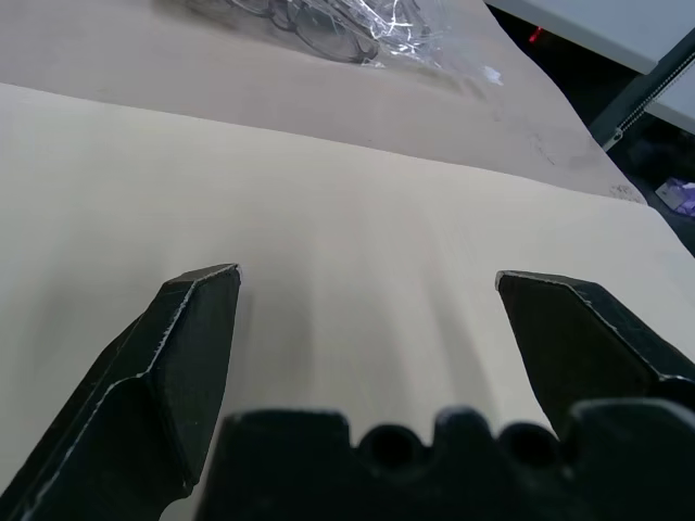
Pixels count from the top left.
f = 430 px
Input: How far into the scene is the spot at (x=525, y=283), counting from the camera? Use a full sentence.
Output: Relative to the camera, the spot at (x=525, y=283) sits at a depth of 0.091 m.
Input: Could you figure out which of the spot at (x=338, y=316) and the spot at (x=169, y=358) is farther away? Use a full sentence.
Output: In terms of distance to the camera, between the spot at (x=338, y=316) and the spot at (x=169, y=358) the larger belongs to the spot at (x=338, y=316).
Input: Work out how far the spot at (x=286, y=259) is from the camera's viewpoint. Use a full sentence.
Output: The distance from the camera to the spot at (x=286, y=259) comes out to 0.130 m.
